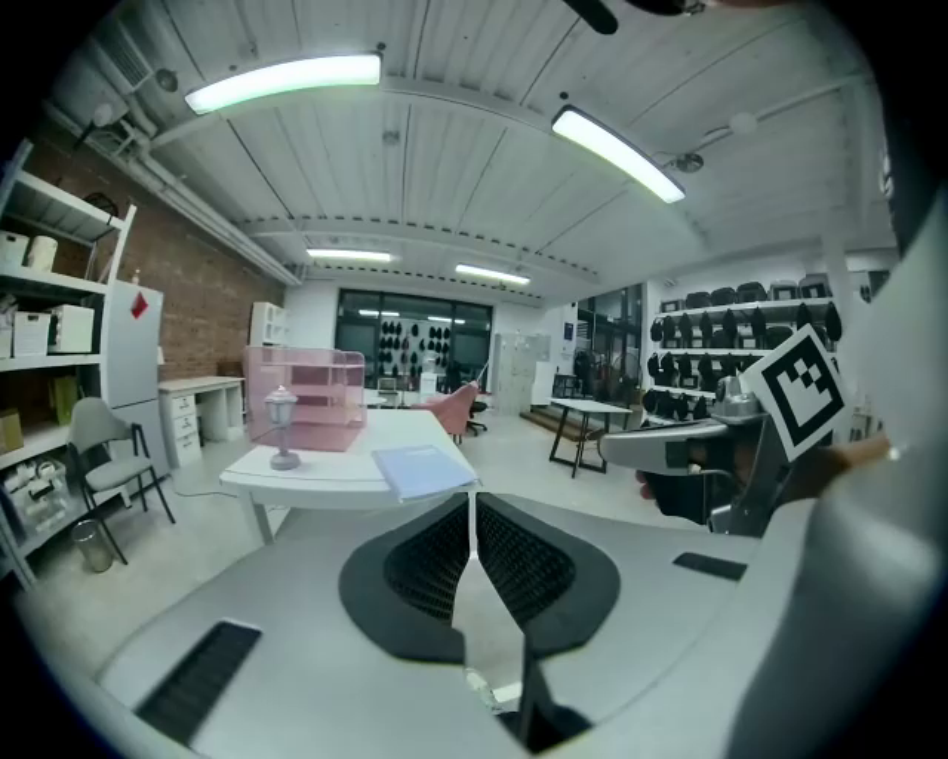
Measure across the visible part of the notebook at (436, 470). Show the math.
Physical size ≈ 21.3 cm
Opposite edges: (383, 476), (469, 467)
Apparent size = √((469 - 383)² + (476 - 467)²) = 86 px
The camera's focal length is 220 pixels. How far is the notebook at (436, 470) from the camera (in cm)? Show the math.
Distance from the camera = focal length × physical size / apparent size = 220 × 21.3 / 86 = 54.5 cm
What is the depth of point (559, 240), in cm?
272.7
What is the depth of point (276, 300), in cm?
349.8
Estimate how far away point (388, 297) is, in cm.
460.1
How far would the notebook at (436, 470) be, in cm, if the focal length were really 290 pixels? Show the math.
Distance from the camera = focal length × physical size / apparent size = 290 × 21.3 / 86 = 71.8 cm
